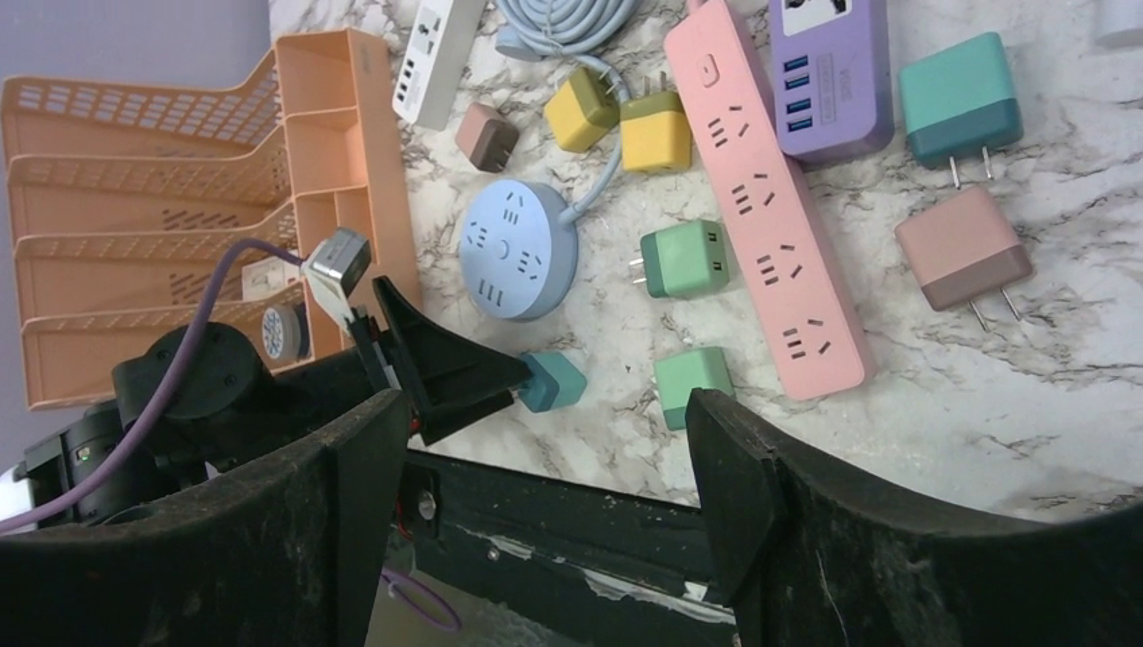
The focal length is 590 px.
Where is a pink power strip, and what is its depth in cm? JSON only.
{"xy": [779, 241], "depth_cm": 30.9}
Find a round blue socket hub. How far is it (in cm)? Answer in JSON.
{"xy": [518, 245], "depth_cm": 44.3}
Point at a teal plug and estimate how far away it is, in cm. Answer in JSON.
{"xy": [959, 93], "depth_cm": 25.3}
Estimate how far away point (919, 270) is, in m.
0.268
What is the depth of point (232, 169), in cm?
68.1
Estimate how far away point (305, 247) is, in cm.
56.3
